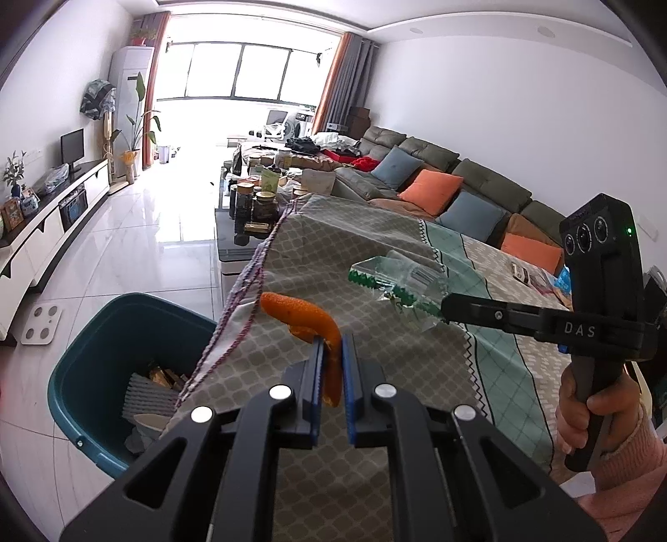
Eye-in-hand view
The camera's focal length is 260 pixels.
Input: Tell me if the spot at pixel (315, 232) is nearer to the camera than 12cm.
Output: no
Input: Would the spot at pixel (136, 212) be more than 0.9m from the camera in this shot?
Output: yes
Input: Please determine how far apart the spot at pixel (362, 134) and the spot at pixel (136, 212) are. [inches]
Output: roughly 115.8in
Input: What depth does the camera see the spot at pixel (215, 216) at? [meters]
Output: It's about 1.055m away.
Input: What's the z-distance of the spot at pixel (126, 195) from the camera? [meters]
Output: Somewhere near 1.858m.
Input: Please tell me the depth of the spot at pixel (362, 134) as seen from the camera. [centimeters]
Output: Approximately 316.2cm.
